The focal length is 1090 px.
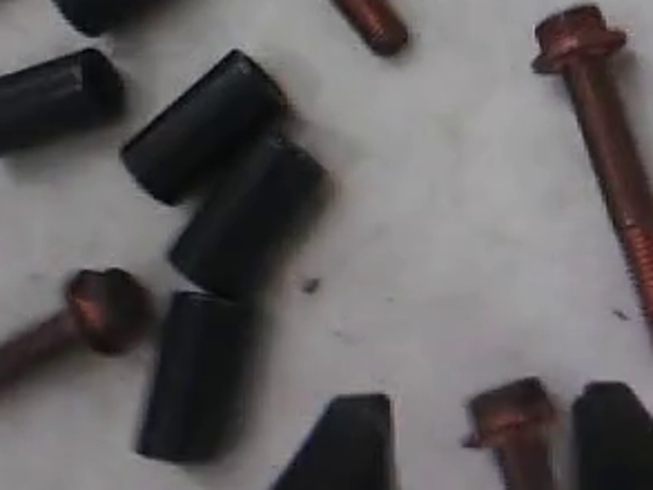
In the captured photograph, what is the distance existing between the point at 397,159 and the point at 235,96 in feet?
0.128

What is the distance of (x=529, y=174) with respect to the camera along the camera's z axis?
0.765ft

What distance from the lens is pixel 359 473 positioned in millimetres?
98

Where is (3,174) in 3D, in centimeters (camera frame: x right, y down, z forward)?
(-7.9, -1.8, 28.2)

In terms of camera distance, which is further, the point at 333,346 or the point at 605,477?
the point at 333,346

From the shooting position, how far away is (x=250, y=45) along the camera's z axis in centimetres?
26.0

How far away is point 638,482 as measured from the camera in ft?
0.302

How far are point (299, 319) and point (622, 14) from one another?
98 millimetres

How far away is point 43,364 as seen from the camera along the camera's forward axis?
26.6cm

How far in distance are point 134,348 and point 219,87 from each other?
64 millimetres

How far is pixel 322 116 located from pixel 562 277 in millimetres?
67

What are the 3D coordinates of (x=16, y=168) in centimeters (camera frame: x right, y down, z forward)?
(-7.5, -1.9, 28.1)

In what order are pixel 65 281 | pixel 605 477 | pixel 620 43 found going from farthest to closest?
pixel 65 281, pixel 620 43, pixel 605 477

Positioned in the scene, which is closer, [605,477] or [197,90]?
[605,477]

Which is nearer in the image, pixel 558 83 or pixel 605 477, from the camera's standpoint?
pixel 605 477

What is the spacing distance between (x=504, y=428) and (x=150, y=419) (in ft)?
0.255

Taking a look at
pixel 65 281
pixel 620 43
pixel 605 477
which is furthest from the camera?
pixel 65 281

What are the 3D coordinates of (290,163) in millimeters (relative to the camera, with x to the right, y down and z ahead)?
(-8, -18, 245)

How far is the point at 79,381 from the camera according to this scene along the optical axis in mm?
268

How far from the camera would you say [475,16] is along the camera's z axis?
0.787ft

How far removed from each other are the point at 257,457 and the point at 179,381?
25mm

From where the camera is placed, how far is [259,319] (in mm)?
251

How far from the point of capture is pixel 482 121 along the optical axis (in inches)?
9.37
